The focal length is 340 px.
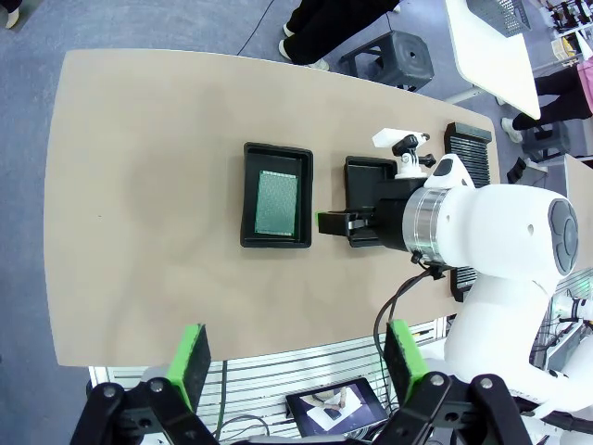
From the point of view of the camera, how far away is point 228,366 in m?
0.742

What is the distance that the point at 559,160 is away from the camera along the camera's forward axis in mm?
2692

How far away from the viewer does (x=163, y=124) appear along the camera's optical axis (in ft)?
1.821

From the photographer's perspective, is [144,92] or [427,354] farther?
[427,354]

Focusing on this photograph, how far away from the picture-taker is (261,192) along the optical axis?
628 mm

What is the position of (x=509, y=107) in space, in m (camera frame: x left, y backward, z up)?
(-1.932, -2.475, 1.091)

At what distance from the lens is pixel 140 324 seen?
53.6 cm

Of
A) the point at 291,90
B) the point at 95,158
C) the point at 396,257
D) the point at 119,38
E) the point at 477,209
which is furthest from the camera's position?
the point at 119,38

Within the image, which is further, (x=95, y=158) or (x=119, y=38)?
(x=119, y=38)

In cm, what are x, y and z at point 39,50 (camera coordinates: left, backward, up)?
(122.5, -107.2, 83.8)

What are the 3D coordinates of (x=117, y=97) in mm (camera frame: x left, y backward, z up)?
(329, -517, 236)

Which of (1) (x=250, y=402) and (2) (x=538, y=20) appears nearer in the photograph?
(1) (x=250, y=402)

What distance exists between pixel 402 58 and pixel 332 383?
1417mm

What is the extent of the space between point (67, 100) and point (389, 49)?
4.673 feet

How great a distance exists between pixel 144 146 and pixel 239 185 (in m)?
0.192

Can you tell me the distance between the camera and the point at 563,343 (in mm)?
1372

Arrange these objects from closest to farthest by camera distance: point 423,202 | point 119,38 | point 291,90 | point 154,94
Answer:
point 423,202 < point 154,94 < point 291,90 < point 119,38

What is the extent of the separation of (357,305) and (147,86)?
0.621 meters

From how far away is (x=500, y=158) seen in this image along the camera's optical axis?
2.417 metres

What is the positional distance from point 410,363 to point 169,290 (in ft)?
1.736

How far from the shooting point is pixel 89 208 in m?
0.503

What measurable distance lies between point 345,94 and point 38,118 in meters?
1.334

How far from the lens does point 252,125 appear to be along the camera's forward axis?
62.3 cm
